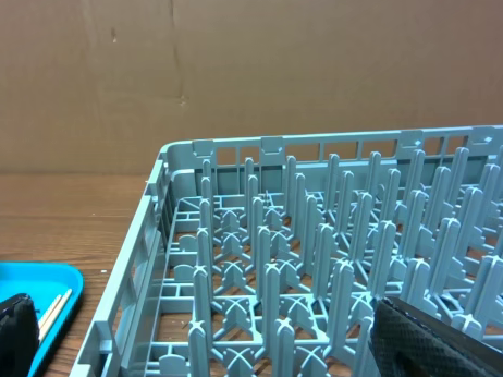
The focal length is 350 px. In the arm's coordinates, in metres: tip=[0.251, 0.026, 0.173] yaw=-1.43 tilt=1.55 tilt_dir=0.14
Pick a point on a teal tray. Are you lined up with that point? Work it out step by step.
Teal tray: at (40, 279)
Spot straight below the gripper: below the image
Error right in the image ≈ -0.197 m
Error up in the image ≈ 0.238 m
Image right, in the arm's axes = (cos(yaw), sin(yaw)) = (cos(-1.43), sin(-1.43)) = (0.140, -0.990)
Image up, in the arm's axes = (-sin(yaw), cos(yaw)) = (0.990, 0.140)
Move = error right × image right + error up × image up = -0.197 × (0.140, -0.990) + 0.238 × (0.990, 0.140) = (0.208, 0.228) m
Goal = tip + move = (0.251, 0.026) + (0.208, 0.228) = (0.459, 0.254) m
Length of the move = √(0.208² + 0.228²) = 0.309 m
Lined up (within 0.02 m)? 0.309 ≥ 0.02, so no
